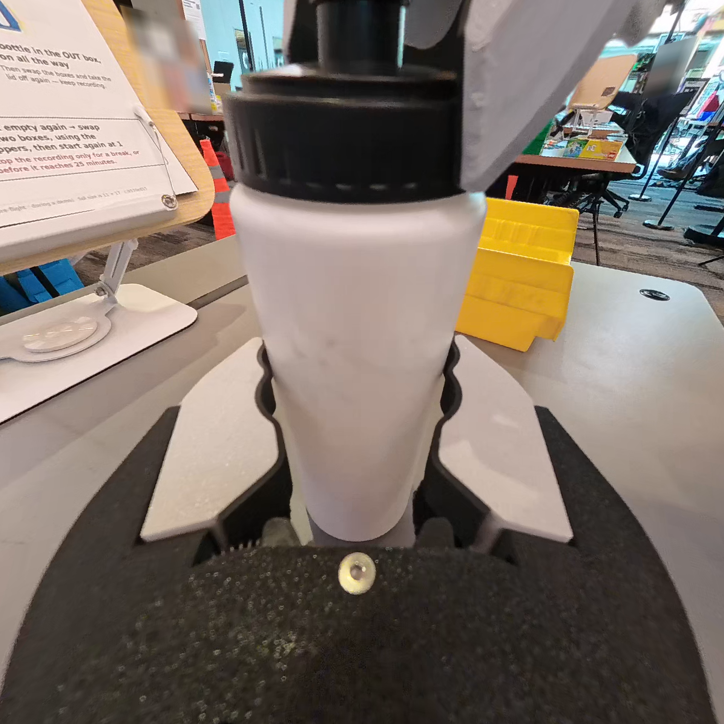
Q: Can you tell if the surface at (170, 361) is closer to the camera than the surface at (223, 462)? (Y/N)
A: N.
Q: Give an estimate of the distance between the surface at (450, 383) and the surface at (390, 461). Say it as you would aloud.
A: Forty-six millimetres.
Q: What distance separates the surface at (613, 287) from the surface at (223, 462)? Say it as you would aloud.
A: Five hundred seventy-two millimetres.
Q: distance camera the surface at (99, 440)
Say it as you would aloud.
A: Two hundred thirty-four millimetres.
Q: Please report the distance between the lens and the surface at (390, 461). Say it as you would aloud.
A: One hundred twenty-five millimetres.
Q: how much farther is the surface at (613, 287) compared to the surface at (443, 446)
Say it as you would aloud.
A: Three hundred seventy-six millimetres.
